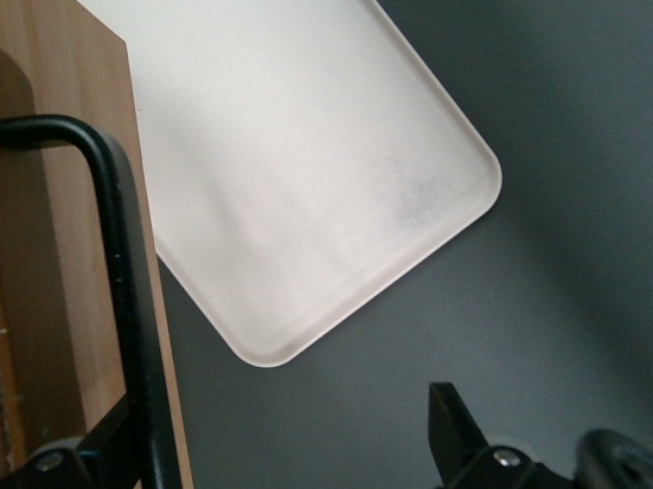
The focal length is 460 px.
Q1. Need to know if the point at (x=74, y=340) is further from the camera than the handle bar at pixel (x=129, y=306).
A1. Yep

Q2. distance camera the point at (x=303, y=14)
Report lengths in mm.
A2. 369 millimeters

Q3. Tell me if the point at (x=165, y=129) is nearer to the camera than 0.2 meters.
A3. Nope

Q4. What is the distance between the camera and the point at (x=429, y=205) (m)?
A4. 0.379 meters

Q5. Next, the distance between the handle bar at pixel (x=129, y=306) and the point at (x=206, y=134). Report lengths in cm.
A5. 28.4 centimeters

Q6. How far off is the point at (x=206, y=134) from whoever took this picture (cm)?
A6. 37.9 centimeters

